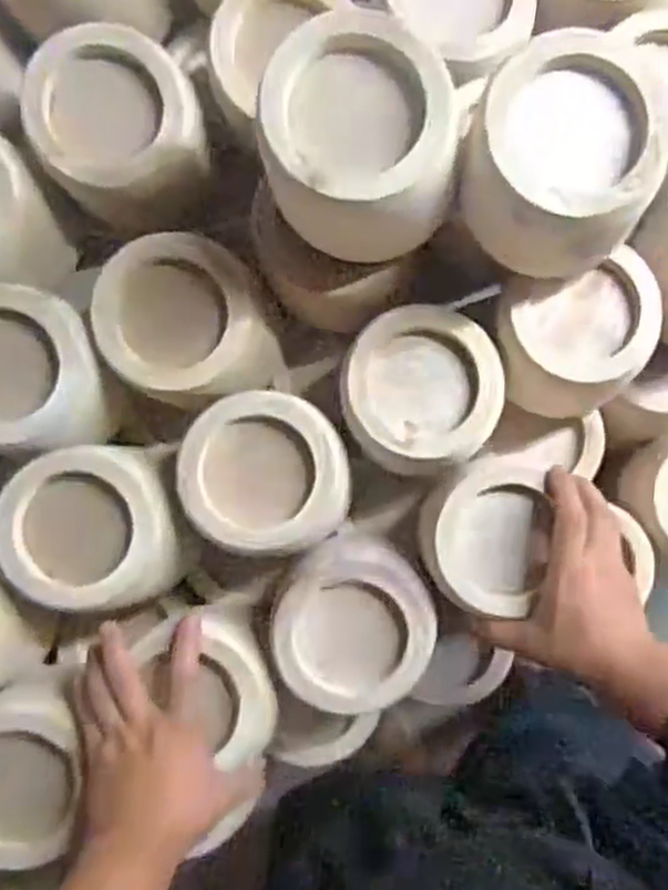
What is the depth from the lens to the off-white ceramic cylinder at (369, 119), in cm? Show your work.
Edge pixels: (357, 6), (357, 264)
Physical size across the view ≈ 17.8 cm
Size in pixels = 264 − 6 = 258 px
Focal length ≈ 830 px
Depth = focal length × physical size / size in pixels = 830 × 17.8 / 258 = 57.3 cm
